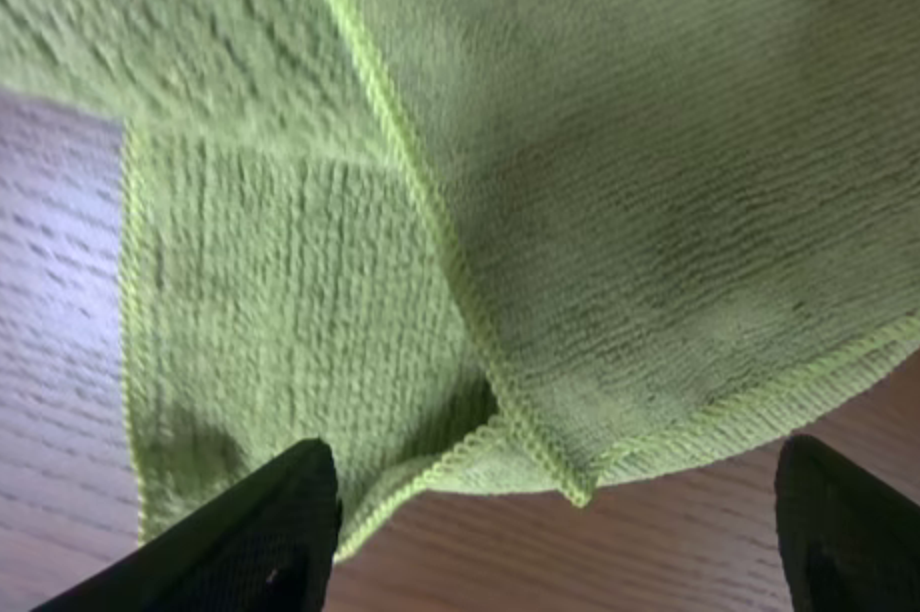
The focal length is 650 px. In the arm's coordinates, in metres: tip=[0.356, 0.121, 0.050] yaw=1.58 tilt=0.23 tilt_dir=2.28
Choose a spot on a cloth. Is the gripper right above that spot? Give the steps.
Cloth: pixel (591, 159)
Going straight down, the gripper lands at: (511, 352)
Offset right in the image ≈ 0.018 m
Offset up in the image ≈ 0.041 m
Image right, in the arm's axes = (cos(yaw), sin(yaw)) = (cos(1.58), sin(1.58)) = (-0.009, 1.000)
Image up, in the arm's axes = (-sin(yaw), cos(yaw)) = (-1.000, -0.009)
Move = offset right × image right + offset up × image up = 0.018 × (-0.009, 1.000) + 0.041 × (-1.000, -0.009) = (-0.041, 0.018) m
Target = tip + move = (0.356, 0.121) + (-0.041, 0.018) = (0.315, 0.139) m
Length of the move = √((-0.041)² + 0.018²) = 0.045 m
Lined up (within 0.02 m)? 0.045 ≥ 0.02, so no
